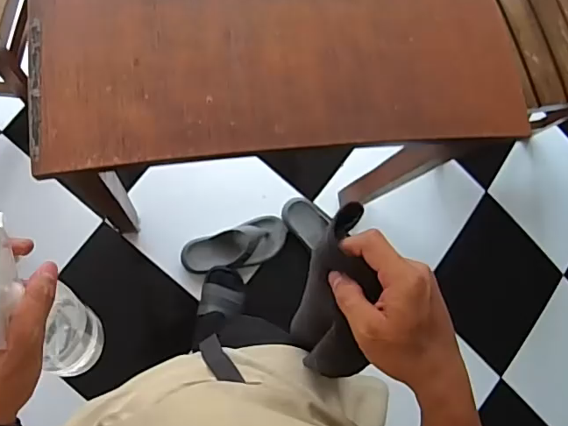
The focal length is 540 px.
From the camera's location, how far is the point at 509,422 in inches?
61.04

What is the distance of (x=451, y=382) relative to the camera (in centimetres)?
37.2

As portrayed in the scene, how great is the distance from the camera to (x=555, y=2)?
48.62 inches

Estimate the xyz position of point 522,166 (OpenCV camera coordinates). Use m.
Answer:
(0.774, -0.156, 1.617)

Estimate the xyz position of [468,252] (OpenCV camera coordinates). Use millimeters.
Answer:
(576, 115, 1608)

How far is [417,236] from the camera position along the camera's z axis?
1563 mm

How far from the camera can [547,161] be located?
5.352ft

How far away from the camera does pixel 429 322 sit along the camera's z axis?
0.373 m

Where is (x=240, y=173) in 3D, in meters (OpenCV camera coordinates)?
(-0.117, -0.107, 1.460)

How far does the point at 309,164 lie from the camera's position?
5.430 ft

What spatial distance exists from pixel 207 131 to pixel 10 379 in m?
0.398

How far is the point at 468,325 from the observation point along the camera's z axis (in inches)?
62.88

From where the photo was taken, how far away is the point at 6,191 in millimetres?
1313
